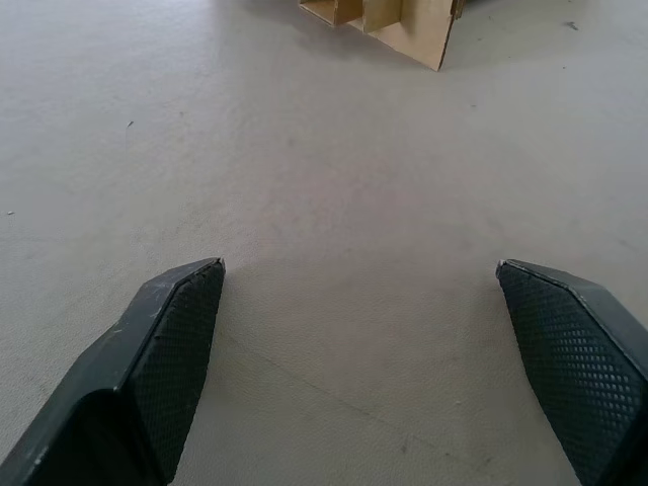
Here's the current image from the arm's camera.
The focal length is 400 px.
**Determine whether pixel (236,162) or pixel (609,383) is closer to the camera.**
Pixel (609,383) is closest.

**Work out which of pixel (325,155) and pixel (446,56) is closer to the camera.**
That would be pixel (325,155).

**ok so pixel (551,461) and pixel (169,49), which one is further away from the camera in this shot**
Pixel (169,49) is farther.

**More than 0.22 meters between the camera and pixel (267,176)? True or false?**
False

